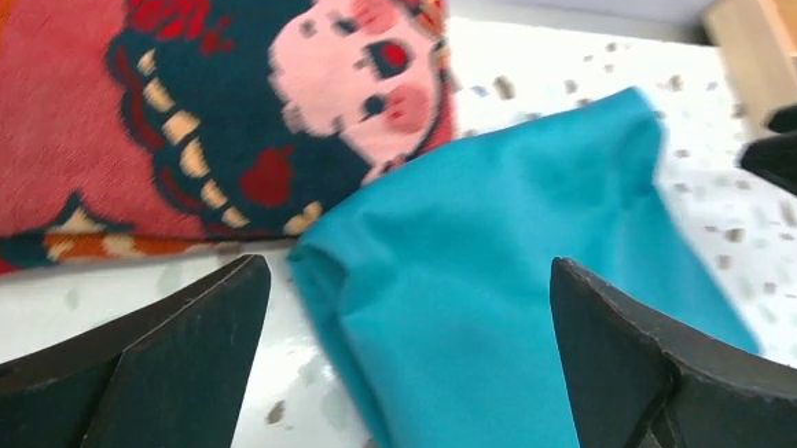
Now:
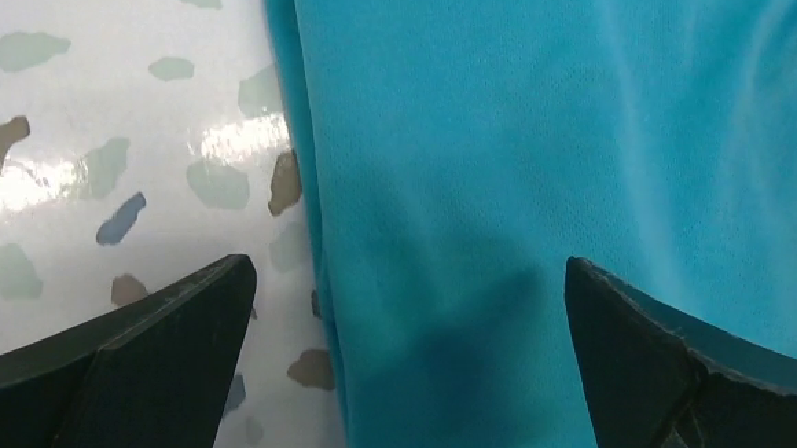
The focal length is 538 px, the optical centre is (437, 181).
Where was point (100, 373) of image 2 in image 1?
on the gripper
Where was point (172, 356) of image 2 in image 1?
on the gripper
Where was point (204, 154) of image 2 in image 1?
out of view
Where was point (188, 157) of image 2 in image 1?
out of view
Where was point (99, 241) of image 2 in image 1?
out of view
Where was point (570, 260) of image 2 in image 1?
on the gripper
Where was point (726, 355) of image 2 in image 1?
on the gripper
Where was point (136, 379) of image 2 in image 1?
on the gripper
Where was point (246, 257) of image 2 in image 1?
on the gripper
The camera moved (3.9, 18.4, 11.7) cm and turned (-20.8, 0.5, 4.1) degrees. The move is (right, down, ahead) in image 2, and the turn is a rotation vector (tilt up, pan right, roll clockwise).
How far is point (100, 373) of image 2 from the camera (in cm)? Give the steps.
Match in image 1: it moves with the camera, so can't triangulate
Depth ≈ 7.9 cm
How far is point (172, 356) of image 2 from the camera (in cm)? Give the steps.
Match in image 1: it moves with the camera, so can't triangulate
Depth ≈ 10.1 cm
